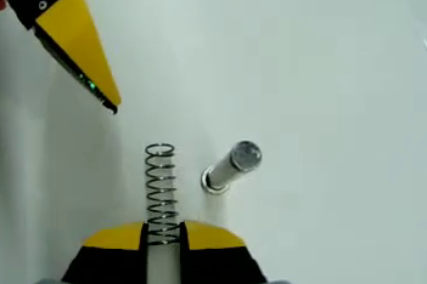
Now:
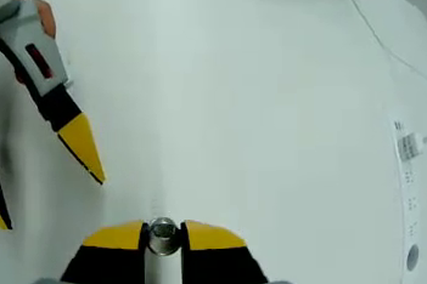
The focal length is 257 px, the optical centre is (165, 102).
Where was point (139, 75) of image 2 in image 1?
[148, 2]
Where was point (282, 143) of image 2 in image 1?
[333, 56]
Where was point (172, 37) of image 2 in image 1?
out of view
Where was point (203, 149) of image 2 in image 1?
[248, 69]
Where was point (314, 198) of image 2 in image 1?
[383, 115]
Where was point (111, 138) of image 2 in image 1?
[126, 73]
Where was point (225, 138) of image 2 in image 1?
[270, 54]
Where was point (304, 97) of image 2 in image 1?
[337, 10]
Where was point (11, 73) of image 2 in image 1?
out of view
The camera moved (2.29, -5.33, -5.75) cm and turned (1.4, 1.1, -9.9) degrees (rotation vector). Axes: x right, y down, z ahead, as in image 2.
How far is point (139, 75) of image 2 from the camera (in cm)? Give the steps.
In image 1: (148, 2)
Lens distortion: too large to triangulate
Estimated depth ~ 26.3 cm
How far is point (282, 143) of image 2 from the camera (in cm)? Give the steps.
In image 1: (333, 56)
Lens distortion: too large to triangulate
Estimated depth ~ 24.4 cm
